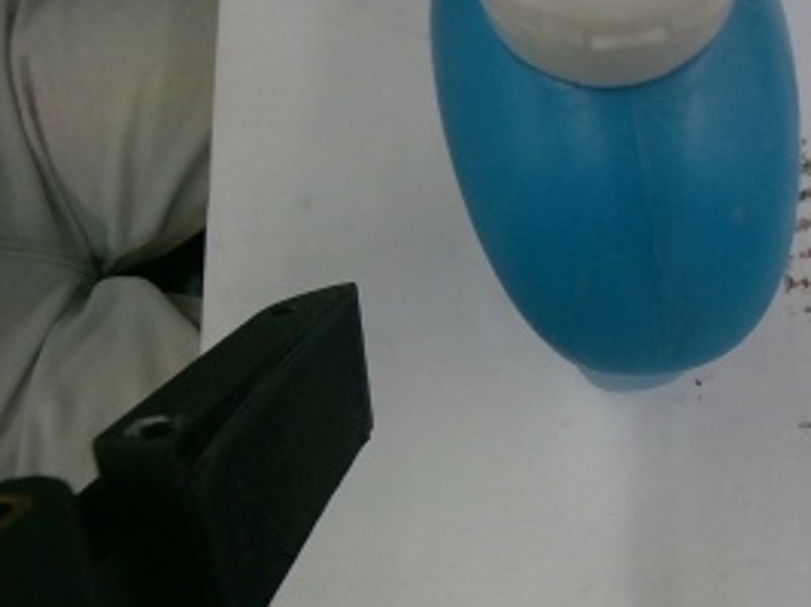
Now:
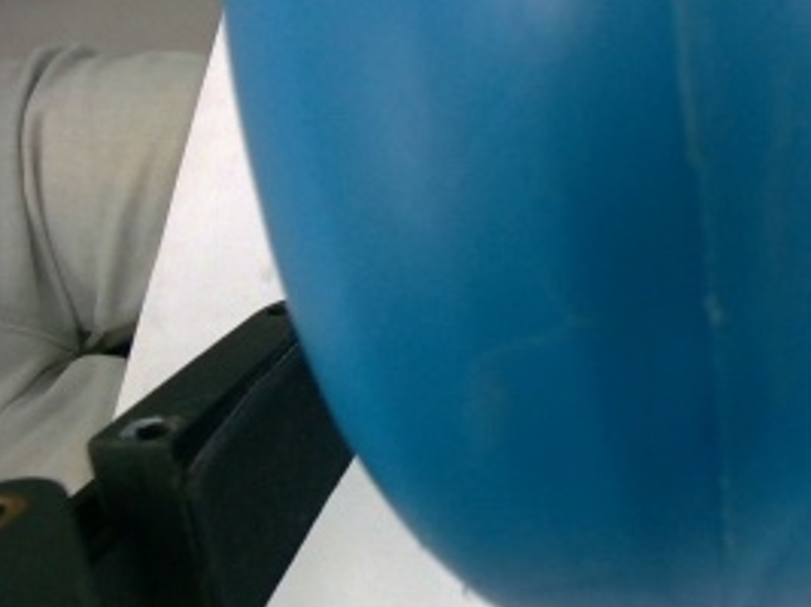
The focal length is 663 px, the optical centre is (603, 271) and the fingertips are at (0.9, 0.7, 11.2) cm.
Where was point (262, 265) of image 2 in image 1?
[302, 195]
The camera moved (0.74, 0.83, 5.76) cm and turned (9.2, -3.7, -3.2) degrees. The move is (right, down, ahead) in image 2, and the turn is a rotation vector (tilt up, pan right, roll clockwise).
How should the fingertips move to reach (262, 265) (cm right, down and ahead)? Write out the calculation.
Same point in image 1: (302, 195)
Lens distortion: small
Corrected for the turn = (302, 195) rotated by (-9.2, 3.7, 3.2) degrees = (356, 287)
Parallax in x = 356 − 262 = 94 px
Pixels from centre = 356 − 603 = -247 px
Depth = (focal length × move right − pixels from centre × move ahead) / parallax = (663 × 0.74 − (-247) × 5.76) / 94 = (490.62 − (-1422.72)) / 94 = 1913.34 / 94 = 20.4 cm
Right of the camera = (x − centre x) × depth / focal length = (262 − 603) × 20.4 / 663 = -10.5 cm
Down from the camera = (y − centre y) × depth / focal length = (265 − 271) × 20.4 / 663 = -0.2 cm
Offset = (right, down, depth) − fingertips = (-10.5, -0.2, 20.4) − (0.9, 0.7, 11.2) = (-11.4, -0.9, 9.2) cm
Would closing now pinch that exact spot? no
